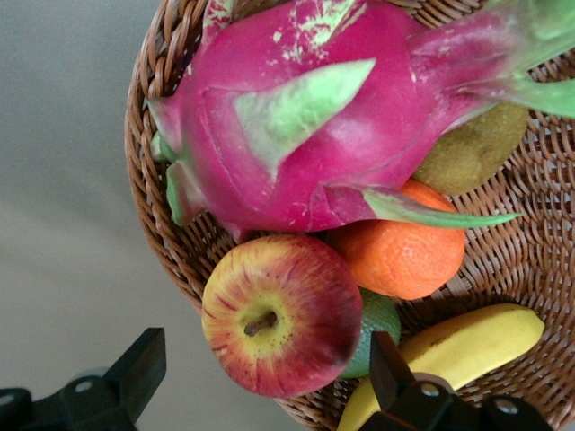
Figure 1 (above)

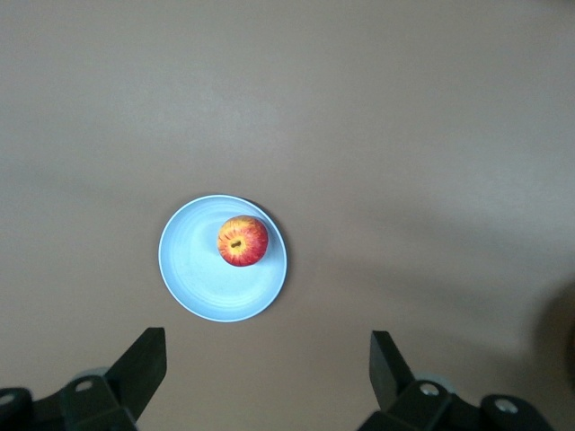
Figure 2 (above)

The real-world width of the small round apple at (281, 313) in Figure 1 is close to 0.07 metres.
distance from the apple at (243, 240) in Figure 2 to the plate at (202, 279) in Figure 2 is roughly 0.13 metres
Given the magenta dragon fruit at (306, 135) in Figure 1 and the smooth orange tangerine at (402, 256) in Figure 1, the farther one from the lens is the smooth orange tangerine.
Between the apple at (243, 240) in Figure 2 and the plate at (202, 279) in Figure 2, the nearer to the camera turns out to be the apple.
